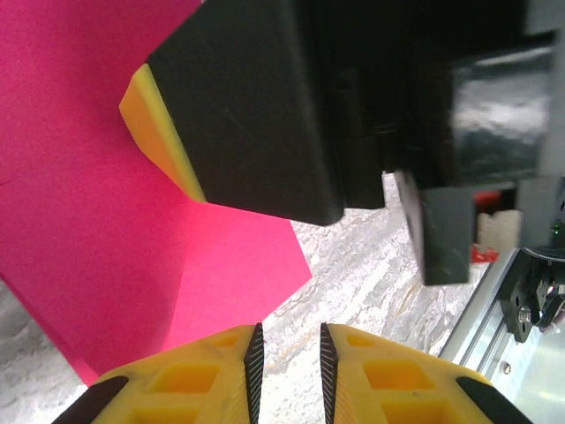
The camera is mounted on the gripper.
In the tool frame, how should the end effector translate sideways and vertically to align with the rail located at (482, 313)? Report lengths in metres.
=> You'd move 0.161 metres right and 0.129 metres down.
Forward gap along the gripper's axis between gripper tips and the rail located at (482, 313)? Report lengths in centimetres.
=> About 15.7 centimetres along the axis.
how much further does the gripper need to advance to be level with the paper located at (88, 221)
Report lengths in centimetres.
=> That'd be 2.5 centimetres.
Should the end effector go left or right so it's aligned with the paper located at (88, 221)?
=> My answer: left.
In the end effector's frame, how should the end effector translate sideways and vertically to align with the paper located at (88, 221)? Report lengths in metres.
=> Move 0.063 metres left and 0.024 metres up.
